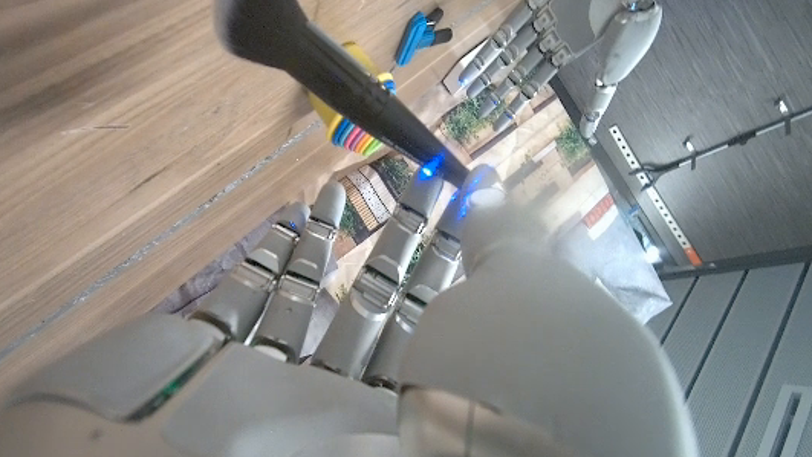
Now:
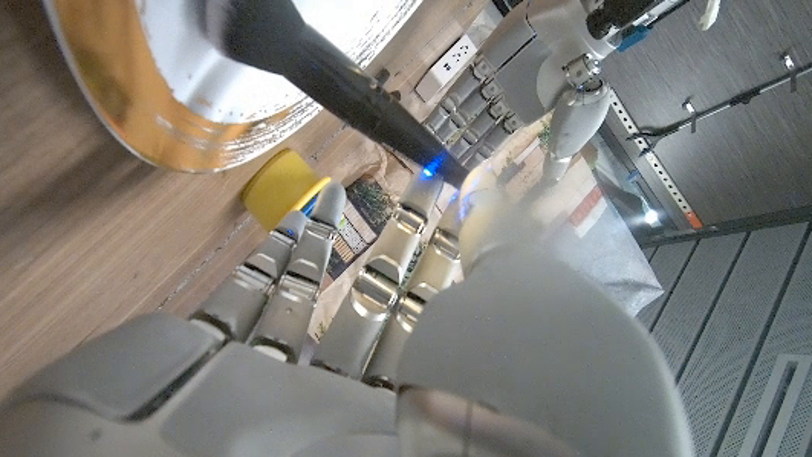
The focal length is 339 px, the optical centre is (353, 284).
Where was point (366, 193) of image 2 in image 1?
[392, 168]
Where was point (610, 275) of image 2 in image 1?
[621, 281]
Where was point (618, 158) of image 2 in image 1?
[620, 191]
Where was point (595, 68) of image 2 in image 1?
out of view
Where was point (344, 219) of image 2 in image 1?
[371, 191]
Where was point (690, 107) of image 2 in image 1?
[690, 146]
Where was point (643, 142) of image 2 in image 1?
[644, 178]
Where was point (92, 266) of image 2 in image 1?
[206, 38]
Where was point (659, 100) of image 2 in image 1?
[661, 138]
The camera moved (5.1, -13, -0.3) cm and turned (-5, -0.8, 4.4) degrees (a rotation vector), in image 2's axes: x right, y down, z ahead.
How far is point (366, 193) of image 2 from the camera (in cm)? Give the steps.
Match in image 1: (392, 168)
Lens distortion: small, but non-square pixels can throw off triangulation
Depth ≈ 73.9 cm
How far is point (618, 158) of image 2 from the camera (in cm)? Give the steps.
Match in image 1: (620, 191)
Lens distortion: small, but non-square pixels can throw off triangulation
Depth ≈ 189.1 cm
